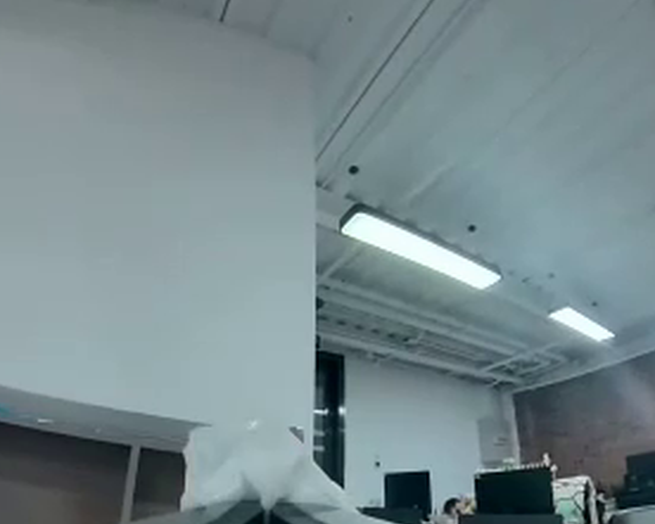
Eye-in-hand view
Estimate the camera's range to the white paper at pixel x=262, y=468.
3.9 in.

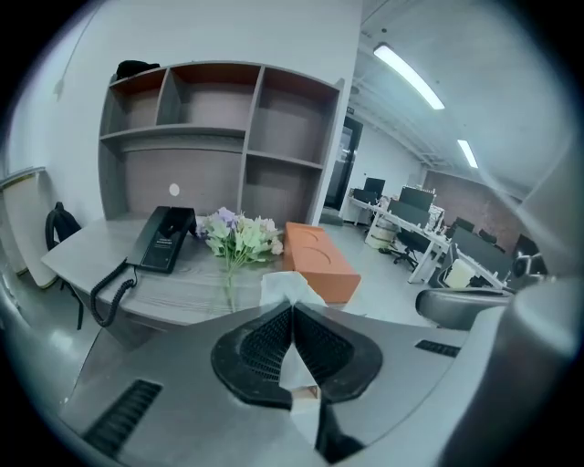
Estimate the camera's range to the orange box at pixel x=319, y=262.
10.7 in.

